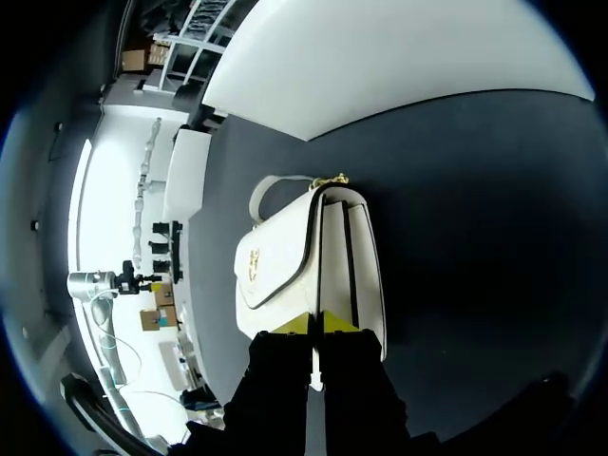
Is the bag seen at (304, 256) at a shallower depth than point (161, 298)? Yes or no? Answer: yes
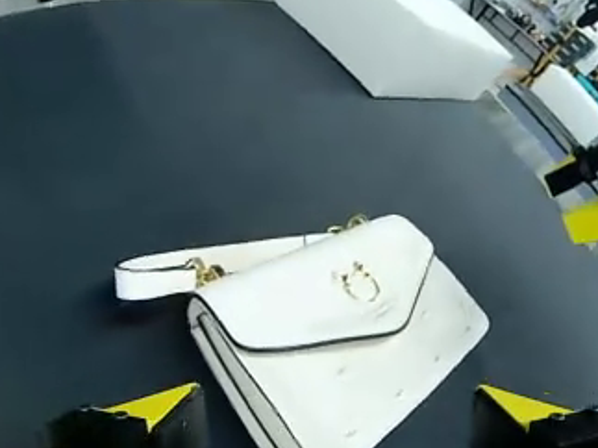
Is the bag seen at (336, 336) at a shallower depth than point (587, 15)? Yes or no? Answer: yes
